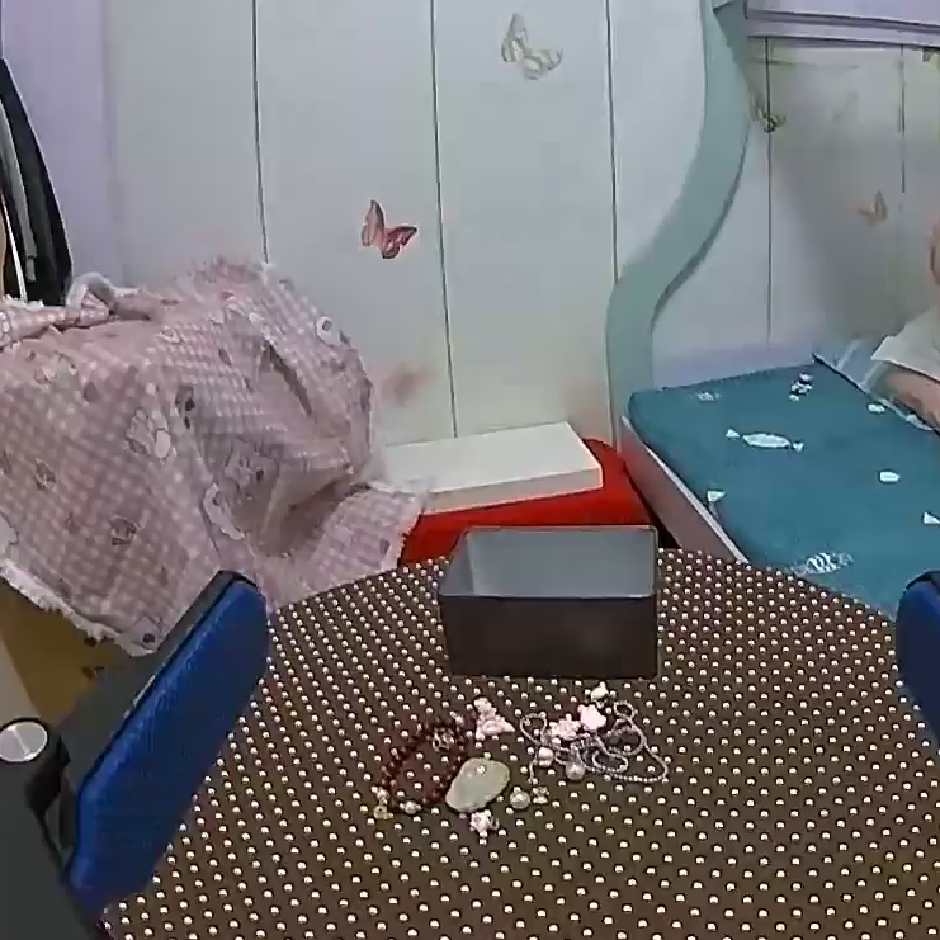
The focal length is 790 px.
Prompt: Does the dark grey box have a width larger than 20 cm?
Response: No

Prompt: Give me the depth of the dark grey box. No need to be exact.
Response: 48 cm

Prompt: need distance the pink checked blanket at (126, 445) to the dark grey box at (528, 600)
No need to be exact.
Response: 72 cm

